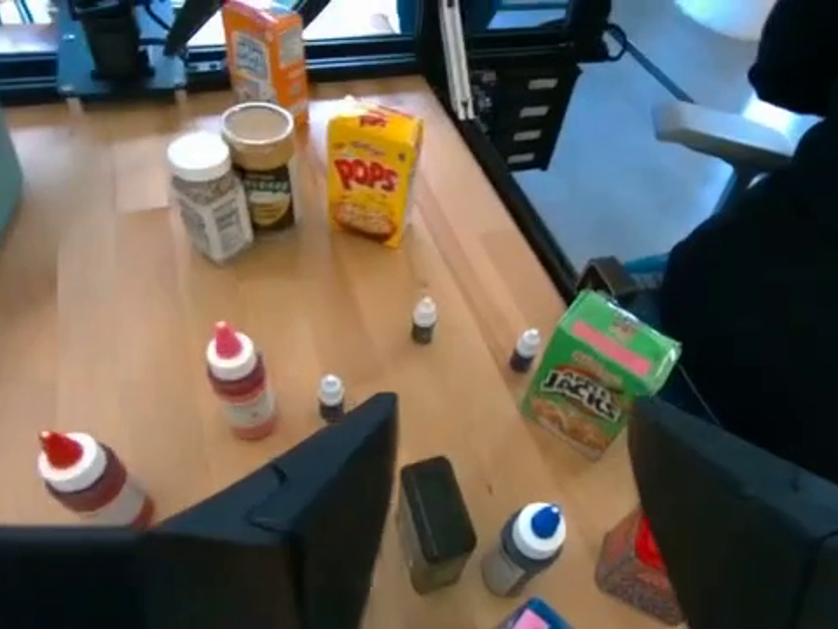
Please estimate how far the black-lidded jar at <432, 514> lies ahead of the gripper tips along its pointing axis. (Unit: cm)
The black-lidded jar at <432, 514>: 16.5 centimeters.
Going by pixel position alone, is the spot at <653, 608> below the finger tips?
Yes.
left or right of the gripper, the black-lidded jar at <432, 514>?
Should be left.
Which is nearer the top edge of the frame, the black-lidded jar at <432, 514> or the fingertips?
The fingertips are closer to the top edge than the black-lidded jar at <432, 514>.
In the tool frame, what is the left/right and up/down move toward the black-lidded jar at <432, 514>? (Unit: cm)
Move 2.6 centimeters to the left and 15.6 centimeters down.
